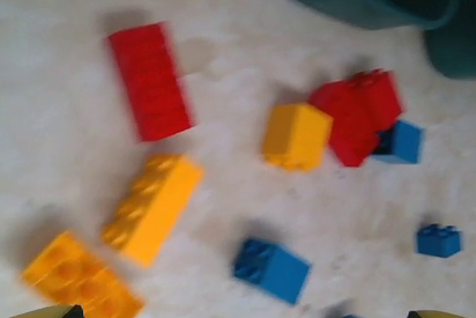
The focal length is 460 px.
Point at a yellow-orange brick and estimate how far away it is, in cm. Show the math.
Pixel: (148, 215)
Edge pixels: (122, 255), (182, 156)
Span in the image = √((182 - 122)² + (255 - 156)²) = 116 px
Real span ≈ 6.2 cm
Distance = focal length · real span / span in the image = 460 · 6.2 / 116 = 24.6 cm
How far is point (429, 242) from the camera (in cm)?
43.5
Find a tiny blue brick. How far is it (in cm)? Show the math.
Pixel: (266, 265)
Edge pixels: (239, 252), (304, 284)
Span in the image = √((304 - 239)² + (284 - 252)²) = 72 px
Real span ≈ 5.0 cm
Distance = focal length · real span / span in the image = 460 · 5.0 / 72 = 31.9 cm
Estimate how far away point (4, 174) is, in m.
0.231
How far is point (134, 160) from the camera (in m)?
0.272
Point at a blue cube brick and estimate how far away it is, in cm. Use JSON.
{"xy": [400, 148], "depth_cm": 37.8}
